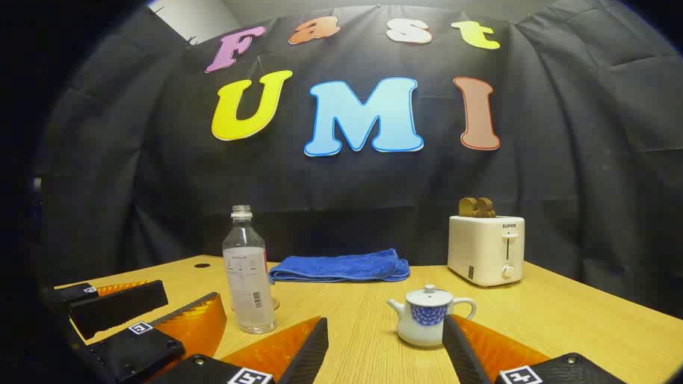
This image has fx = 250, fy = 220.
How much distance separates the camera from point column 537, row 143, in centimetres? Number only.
57.5
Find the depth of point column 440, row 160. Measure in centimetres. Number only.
63.2
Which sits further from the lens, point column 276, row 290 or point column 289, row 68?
point column 289, row 68
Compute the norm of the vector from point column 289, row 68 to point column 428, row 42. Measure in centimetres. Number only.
51.5
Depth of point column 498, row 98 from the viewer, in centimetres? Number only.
63.8
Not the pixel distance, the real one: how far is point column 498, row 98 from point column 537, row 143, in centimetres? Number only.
21.9
